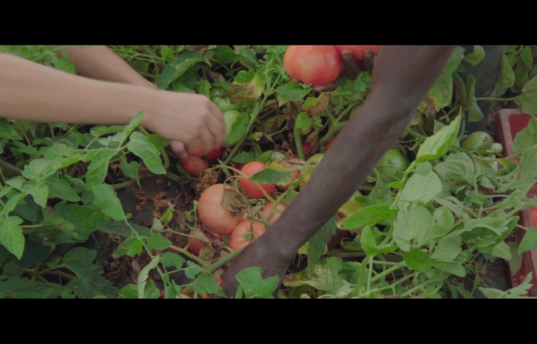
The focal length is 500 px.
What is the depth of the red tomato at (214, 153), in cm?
110.4
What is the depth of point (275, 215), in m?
0.96
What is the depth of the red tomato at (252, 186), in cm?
101.5
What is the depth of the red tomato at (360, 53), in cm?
84.4
